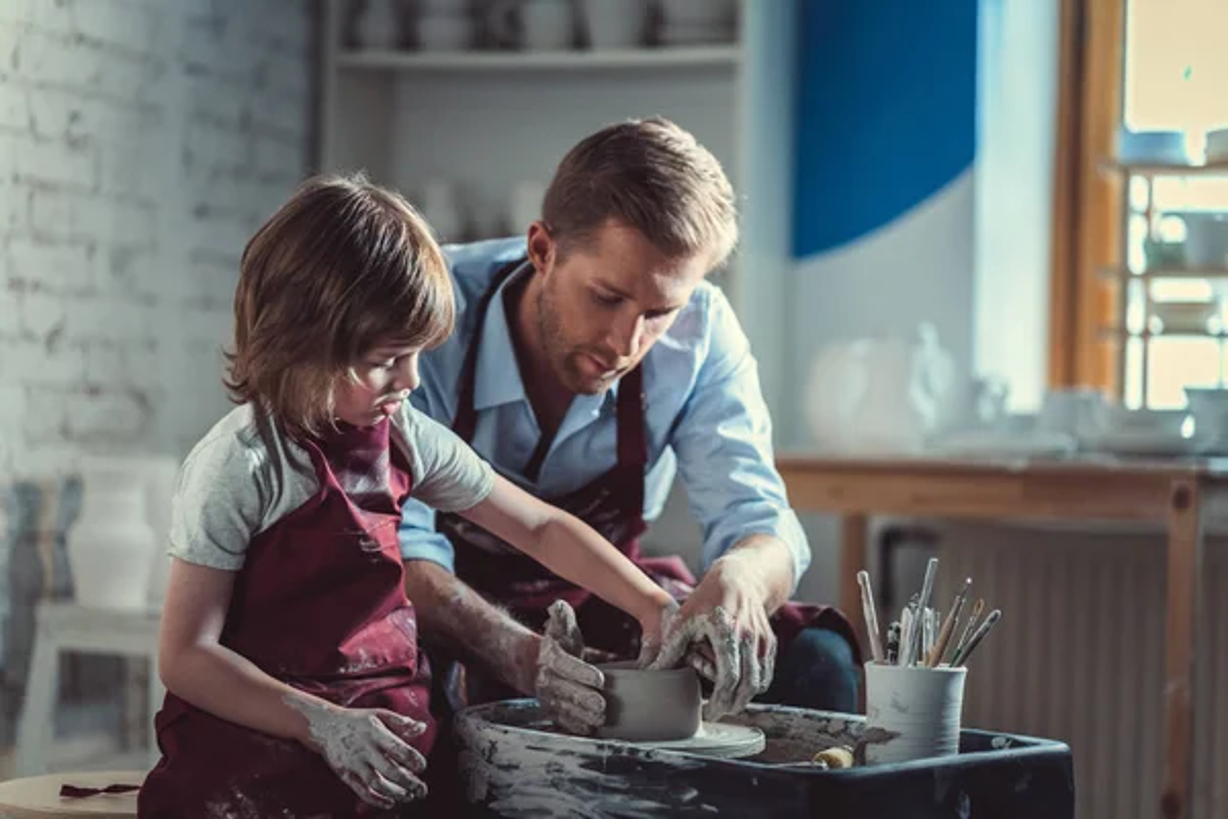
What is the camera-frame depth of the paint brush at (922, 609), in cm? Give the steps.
Edge pixels: (928, 559), (916, 663)
Actual size parallel to the image plane ≈ 9.3 cm
Size in the image = sqrt((928 - 916)^2 + (663 - 559)^2) = 105 px
Focal length ≈ 1850 px
Depth = focal length * actual size / size in the image = 1850 * 9.3 / 105 = 163.9 cm
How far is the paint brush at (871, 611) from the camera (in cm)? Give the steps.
Edge pixels: (862, 570), (879, 663)
Actual size parallel to the image plane ≈ 8.7 cm
Size in the image = sqrt((879 - 862)^2 + (663 - 570)^2) = 95 px
Depth = focal length * actual size / size in the image = 1850 * 8.7 / 95 = 169.4 cm
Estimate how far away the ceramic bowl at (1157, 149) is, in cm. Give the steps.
Edge pixels: (1117, 146), (1185, 147)
Actual size parallel to the image plane ≈ 13.0 cm
Size in the image = sqrt((1185 - 1117)^2 + (147 - 146)^2) = 68 px
Depth = focal length * actual size / size in the image = 1850 * 13.0 / 68 = 353.7 cm
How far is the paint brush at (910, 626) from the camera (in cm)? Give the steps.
Edge pixels: (913, 596), (907, 666)
Actual size parallel to the image plane ≈ 6.2 cm
Size in the image = sqrt((913 - 907)^2 + (666 - 596)^2) = 70 px
Depth = focal length * actual size / size in the image = 1850 * 6.2 / 70 = 163.9 cm
